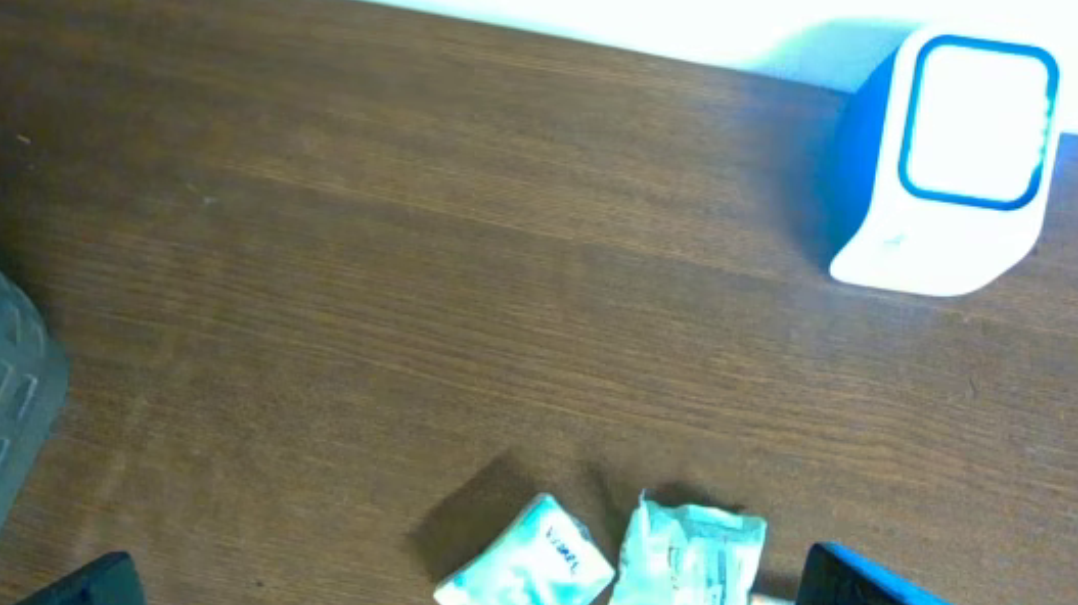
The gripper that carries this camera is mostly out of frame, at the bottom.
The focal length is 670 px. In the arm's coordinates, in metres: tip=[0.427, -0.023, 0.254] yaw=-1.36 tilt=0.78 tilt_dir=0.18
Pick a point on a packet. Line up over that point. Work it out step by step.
Packet: at (518, 593)
Where the gripper would land: (460, 578)
Offset right in the image ≈ 0.027 m
Offset up in the image ≈ -0.006 m
Image right, in the arm's axes = (cos(yaw), sin(yaw)) = (cos(-1.36), sin(-1.36)) = (0.209, -0.978)
Image up, in the arm's axes = (-sin(yaw), cos(yaw)) = (0.978, 0.209)
Move = offset right × image right + offset up × image up = 0.027 × (0.209, -0.978) + (-0.006) × (0.978, 0.209) = (0.000, -0.028) m
Target = tip + move = (0.427, -0.023) + (0.000, -0.028) = (0.427, -0.051) m
Length of the move = √(0.000² + (-0.028)²) = 0.028 m
Lined up already (within 0.02 m)? 0.028 ≥ 0.02, so no
